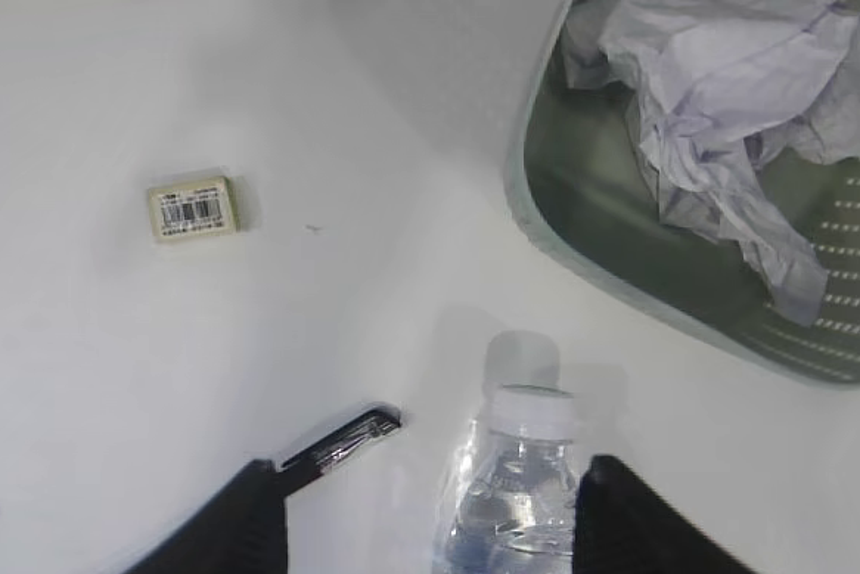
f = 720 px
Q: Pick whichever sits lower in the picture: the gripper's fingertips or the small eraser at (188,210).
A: The gripper's fingertips are lower in the picture.
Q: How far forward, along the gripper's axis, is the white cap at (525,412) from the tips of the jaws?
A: About 13.4cm, forward only.
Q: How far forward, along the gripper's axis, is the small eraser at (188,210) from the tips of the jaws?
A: About 18.6cm, forward only.
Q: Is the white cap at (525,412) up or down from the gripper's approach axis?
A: You'd move down.
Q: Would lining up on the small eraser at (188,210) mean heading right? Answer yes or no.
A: no
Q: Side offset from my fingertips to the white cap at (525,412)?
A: Approximately 3.9cm right.
